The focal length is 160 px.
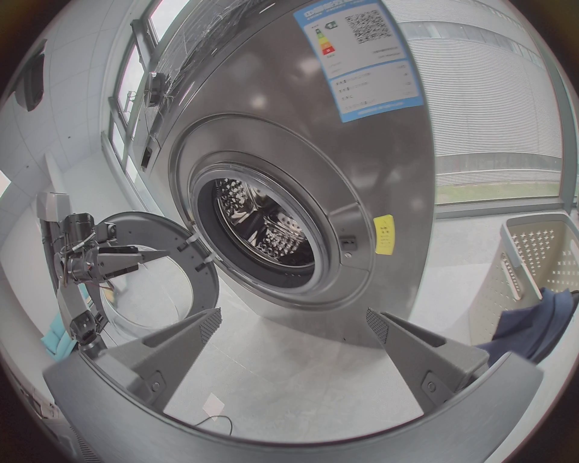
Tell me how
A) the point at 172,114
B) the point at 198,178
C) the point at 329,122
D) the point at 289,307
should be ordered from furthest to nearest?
the point at 289,307, the point at 198,178, the point at 172,114, the point at 329,122

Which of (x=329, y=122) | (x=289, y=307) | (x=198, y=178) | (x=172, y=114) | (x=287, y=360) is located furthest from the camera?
(x=287, y=360)

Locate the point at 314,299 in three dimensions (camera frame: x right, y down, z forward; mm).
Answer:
(57, 157, 338)

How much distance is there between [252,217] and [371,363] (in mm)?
670

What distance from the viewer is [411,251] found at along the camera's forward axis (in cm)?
15.3

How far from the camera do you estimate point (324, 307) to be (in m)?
0.336

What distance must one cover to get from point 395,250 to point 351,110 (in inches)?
6.02

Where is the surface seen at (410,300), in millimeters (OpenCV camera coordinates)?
(195, 113, 202)

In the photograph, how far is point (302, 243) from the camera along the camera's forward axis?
544 millimetres

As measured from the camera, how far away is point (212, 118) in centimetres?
15.6

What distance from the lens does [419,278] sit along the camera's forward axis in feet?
0.557

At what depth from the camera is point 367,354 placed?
39.1 centimetres

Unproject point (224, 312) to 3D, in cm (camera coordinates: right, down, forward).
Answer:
(-36.6, 46.0, 78.2)

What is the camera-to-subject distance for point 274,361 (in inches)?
19.10

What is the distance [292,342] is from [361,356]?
0.259 m

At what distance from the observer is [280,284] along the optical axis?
1.271ft

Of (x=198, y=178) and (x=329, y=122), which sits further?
(x=198, y=178)

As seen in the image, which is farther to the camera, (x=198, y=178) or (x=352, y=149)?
(x=198, y=178)

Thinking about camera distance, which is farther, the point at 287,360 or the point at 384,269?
the point at 287,360

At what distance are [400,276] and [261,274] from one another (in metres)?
0.337

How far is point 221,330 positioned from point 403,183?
913mm

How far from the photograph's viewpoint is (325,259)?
0.234 metres

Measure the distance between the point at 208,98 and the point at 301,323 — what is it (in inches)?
23.42
